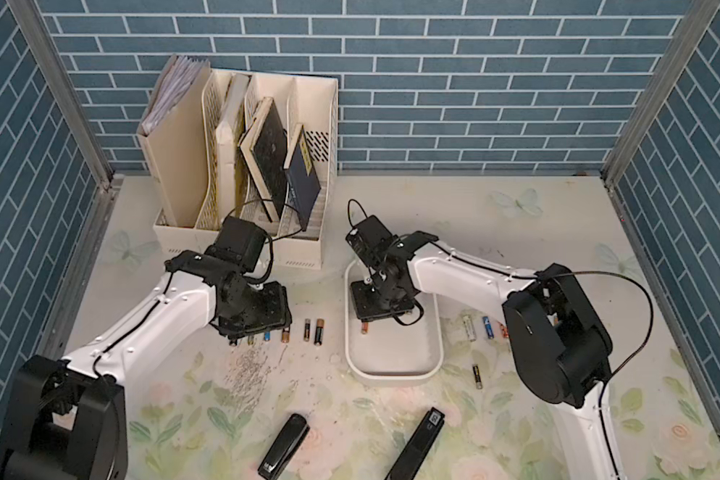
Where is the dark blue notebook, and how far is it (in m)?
(305, 189), 1.118 m
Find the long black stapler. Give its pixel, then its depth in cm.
(403, 468), 78.8 cm
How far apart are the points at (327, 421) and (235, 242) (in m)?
0.363
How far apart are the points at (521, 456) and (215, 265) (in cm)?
57.9
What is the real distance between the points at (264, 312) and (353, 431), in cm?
26.0
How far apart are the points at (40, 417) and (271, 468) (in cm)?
41.1
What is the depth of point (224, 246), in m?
0.710
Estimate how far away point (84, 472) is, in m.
0.432
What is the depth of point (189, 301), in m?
0.578
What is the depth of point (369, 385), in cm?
91.2
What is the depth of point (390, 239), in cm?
82.6
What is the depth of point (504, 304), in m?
0.574
